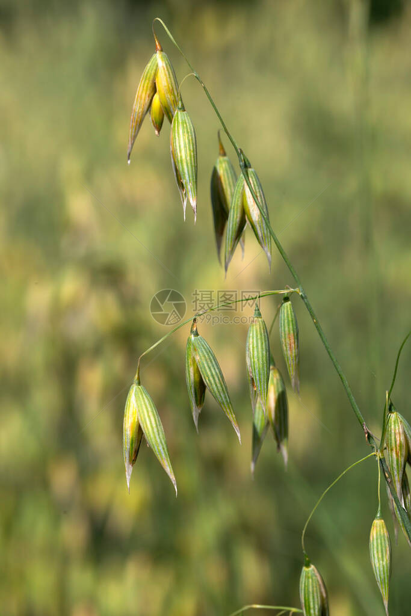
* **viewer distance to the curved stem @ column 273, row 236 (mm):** 116
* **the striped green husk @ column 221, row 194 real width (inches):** 0.2
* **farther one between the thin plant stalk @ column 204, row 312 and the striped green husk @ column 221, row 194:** striped green husk
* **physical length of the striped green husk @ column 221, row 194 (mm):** 28
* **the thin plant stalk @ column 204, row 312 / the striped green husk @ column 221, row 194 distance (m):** 0.048
